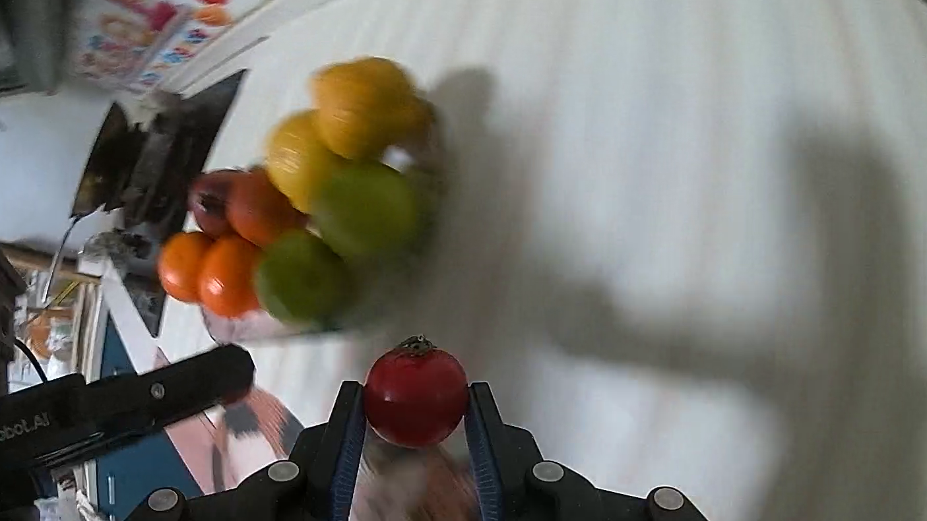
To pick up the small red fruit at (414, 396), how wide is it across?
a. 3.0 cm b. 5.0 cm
a
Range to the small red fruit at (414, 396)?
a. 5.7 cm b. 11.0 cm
b
